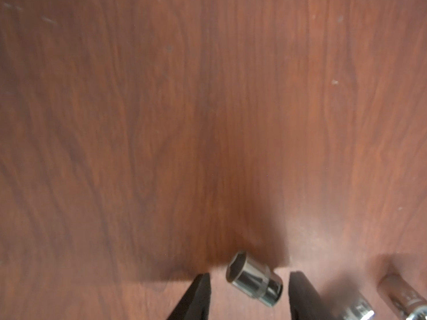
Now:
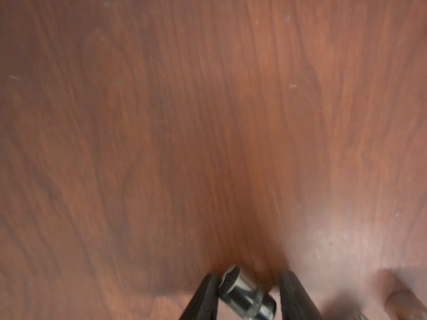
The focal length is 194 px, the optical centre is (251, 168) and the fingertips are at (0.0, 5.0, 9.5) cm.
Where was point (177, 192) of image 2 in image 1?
[212, 168]
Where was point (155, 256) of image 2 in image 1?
[179, 230]
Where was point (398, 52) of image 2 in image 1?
[423, 69]
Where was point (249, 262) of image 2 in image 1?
[270, 240]
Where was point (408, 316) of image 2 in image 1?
[399, 294]
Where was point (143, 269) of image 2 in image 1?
[164, 243]
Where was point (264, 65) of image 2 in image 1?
[313, 59]
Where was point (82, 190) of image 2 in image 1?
[110, 155]
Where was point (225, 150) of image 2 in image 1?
[265, 133]
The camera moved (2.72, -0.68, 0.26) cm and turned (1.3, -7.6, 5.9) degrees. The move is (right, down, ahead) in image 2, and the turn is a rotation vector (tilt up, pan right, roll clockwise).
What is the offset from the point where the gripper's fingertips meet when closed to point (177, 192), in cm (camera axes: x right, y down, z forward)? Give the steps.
In image 1: (212, 168)
Lens distortion: small
Corrected for the turn = (212, 168) rotated by (-1.3, 7.6, -5.9) degrees = (239, 175)
Parallax in x = 239 - 177 = 62 px
Pixels from centre = 239 - 251 = -12 px
Depth = (focal length * move right - pixels from centre * move ahead) / parallax = (194 * 2.72 - (-12) * 0.26) / 62 = (527.68 - (-3.12)) / 62 = 530.8 / 62 = 8.6 cm
Right of the camera = (x - centre x) * depth / focal length = (177 - 251) * 8.6 / 194 = -3.3 cm
Down from the camera = (y - centre y) * depth / focal length = (192 - 168) * 8.6 / 194 = 1.1 cm
From the fingertips = (right, down, depth) - fingertips = (-3.3, 1.1, 8.6) - (0.0, 5.0, 9.5) = (-3.3, -3.9, -0.9) cm
If I closed now, would that point be between the fingertips? no
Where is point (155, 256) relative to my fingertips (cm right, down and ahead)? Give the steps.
In image 1: (179, 230)
Lens distortion: small
Corrected for the turn = (179, 230) rotated by (-1.3, 7.6, -5.9) degrees = (213, 238)
Parallax in x = 213 - 155 = 58 px
Pixels from centre = 213 - 251 = -38 px
Depth = (focal length * move right - pixels from centre * move ahead) / parallax = (194 * 2.72 - (-38) * 0.26) / 58 = (527.68 - (-9.88)) / 58 = 537.56 / 58 = 9.3 cm
Right of the camera ~ -4.6 cm
Down from the camera ~ 3.9 cm
From the fingertips = (right, down, depth) - fingertips = (-4.6, 3.9, 9.3) - (0.0, 5.0, 9.5) = (-4.6, -1.1, -0.2) cm
If I closed now, would that point be between the fingertips? maybe
